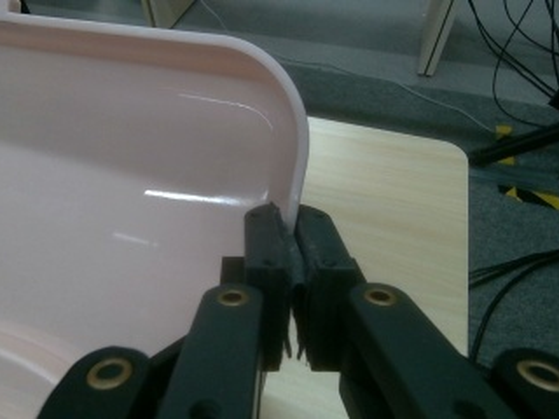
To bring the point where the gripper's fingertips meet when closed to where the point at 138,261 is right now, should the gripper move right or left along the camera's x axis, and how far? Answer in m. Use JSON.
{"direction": "left", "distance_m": 0.062}

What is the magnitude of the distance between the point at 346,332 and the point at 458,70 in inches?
67.61

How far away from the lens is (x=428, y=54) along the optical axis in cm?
150.8

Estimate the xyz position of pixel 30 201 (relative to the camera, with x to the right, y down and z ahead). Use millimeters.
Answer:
(-120, -4, 173)

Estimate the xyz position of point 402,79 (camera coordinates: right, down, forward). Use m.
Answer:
(0.477, -0.509, 1.523)

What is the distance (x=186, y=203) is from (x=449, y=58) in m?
1.720

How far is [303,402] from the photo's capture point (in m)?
0.268

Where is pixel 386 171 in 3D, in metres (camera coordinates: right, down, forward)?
(0.109, -0.038, 0.398)

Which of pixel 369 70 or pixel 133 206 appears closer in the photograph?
pixel 133 206

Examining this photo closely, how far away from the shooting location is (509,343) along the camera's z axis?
919 mm

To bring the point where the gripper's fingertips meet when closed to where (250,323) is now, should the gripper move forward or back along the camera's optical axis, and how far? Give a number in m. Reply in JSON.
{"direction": "back", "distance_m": 0.051}

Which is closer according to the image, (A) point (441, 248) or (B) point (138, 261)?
(B) point (138, 261)

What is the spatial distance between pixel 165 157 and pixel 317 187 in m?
0.240

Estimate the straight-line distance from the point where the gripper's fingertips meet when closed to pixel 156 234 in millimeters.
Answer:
76

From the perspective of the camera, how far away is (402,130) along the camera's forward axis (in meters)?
1.354

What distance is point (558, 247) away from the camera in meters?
1.073

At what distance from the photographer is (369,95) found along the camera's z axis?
1465 mm

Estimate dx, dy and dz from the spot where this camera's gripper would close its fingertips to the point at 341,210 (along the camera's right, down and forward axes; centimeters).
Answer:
(5.9, -0.6, 25.5)

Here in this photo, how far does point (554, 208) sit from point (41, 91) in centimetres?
132.7

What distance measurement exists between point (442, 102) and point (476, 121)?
0.448 ft

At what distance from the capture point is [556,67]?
1.481 m

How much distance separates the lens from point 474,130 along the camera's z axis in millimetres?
1344

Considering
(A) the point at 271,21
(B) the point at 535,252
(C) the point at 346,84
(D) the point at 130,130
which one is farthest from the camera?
(A) the point at 271,21

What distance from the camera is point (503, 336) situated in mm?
928

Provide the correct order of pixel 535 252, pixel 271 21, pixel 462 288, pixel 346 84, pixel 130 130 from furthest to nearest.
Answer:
pixel 271 21, pixel 346 84, pixel 535 252, pixel 462 288, pixel 130 130

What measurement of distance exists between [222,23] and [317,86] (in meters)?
0.643

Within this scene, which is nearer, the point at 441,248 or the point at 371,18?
the point at 441,248
